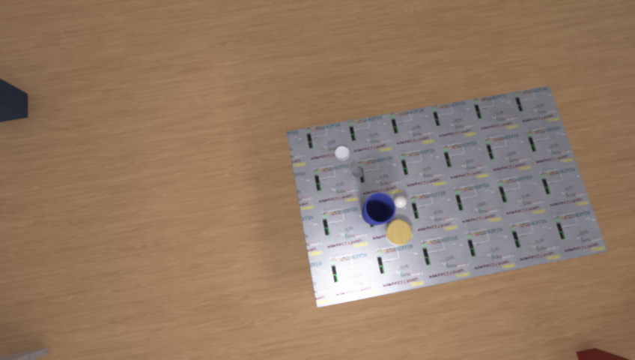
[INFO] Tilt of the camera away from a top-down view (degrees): 12
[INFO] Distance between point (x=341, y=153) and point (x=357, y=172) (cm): 9
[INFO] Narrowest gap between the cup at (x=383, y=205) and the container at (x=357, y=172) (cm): 9
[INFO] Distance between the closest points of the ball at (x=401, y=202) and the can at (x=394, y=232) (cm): 4
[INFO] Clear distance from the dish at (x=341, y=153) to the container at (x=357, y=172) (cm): 4
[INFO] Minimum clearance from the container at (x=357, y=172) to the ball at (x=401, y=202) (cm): 13
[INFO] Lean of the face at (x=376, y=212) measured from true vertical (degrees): 90
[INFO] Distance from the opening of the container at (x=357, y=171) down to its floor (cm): 2
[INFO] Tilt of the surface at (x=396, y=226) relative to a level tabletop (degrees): 0
